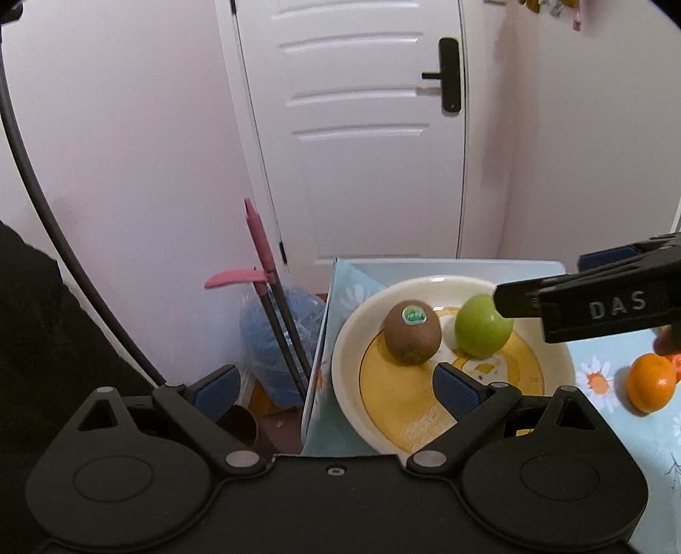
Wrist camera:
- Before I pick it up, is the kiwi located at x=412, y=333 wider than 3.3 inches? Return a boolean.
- false
